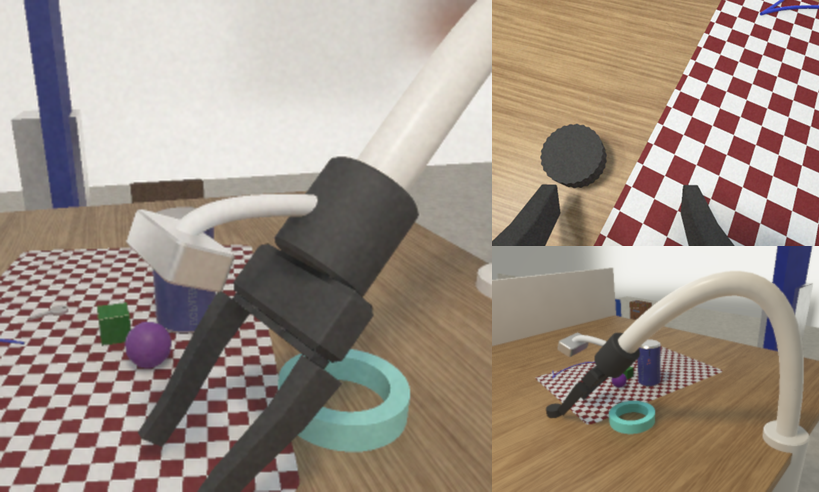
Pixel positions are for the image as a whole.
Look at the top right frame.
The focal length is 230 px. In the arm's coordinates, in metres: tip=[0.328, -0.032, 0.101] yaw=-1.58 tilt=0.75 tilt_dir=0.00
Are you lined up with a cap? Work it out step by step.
Cap: at (573, 156)
Spot straight below the gripper: (622, 202)
Error right in the picture: about -0.030 m
Error up in the picture: about 0.026 m
Picture right, in the arm's axes = (cos(yaw), sin(yaw)) = (cos(-1.58), sin(-1.58)) = (-0.009, -1.000)
Picture up, in the arm's axes = (-sin(yaw), cos(yaw)) = (1.000, -0.009)
Move = error right * picture right + error up * picture up = -0.030 * (-0.009, -1.000) + 0.026 * (1.000, -0.009) = (0.026, 0.030) m
Target = tip + move = (0.328, -0.032) + (0.026, 0.030) = (0.354, -0.002) m
Distance to move = sqrt(0.026^2 + 0.030^2) = 0.040 m
Lined up (within 0.02 m)? 0.040 >= 0.02, so no
